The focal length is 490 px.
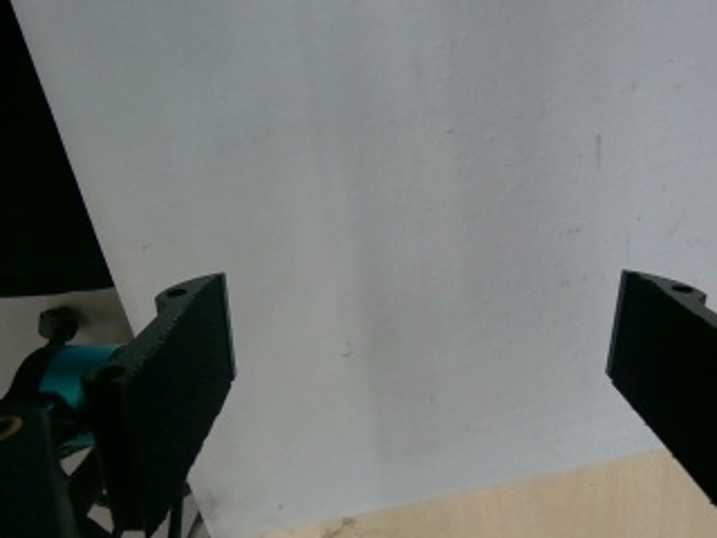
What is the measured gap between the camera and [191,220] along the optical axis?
22.4cm

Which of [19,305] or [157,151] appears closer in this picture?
[157,151]

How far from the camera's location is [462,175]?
22.5cm

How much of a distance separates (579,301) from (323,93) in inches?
6.40

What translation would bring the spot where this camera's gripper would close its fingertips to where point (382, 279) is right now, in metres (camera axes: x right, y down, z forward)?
(0.000, -0.001, 0.125)

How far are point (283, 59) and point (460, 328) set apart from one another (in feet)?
0.497

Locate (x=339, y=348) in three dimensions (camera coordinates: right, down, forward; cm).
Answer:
(-0.9, 4.0, 24.7)

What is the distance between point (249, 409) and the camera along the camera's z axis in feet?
0.832

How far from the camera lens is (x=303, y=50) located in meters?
0.206

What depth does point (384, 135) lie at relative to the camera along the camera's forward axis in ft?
0.715

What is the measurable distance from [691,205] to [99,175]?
0.280 m

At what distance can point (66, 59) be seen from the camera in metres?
0.203

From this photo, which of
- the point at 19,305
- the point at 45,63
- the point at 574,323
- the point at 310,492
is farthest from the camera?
the point at 19,305

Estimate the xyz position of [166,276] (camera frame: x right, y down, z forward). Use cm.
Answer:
(-9.0, 0.4, 23.1)

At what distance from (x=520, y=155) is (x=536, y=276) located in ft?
0.199

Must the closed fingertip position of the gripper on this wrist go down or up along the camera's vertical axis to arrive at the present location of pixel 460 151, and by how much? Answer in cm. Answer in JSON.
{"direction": "up", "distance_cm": 6.0}

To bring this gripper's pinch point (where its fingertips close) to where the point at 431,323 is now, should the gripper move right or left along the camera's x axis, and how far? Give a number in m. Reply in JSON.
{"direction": "right", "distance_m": 0.026}

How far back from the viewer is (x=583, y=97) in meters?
0.218

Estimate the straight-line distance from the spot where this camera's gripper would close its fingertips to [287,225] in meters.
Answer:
0.126

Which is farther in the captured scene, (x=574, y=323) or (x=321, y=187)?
(x=574, y=323)

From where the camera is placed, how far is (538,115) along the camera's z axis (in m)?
0.219

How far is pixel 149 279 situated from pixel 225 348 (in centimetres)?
13.9

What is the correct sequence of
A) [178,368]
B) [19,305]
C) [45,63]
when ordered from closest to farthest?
[178,368]
[45,63]
[19,305]

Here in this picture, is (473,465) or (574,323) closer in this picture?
(574,323)

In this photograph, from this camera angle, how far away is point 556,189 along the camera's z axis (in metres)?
0.230

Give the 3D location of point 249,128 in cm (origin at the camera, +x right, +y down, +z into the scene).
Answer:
(-4.7, -6.1, 21.4)

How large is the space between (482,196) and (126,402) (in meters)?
0.193
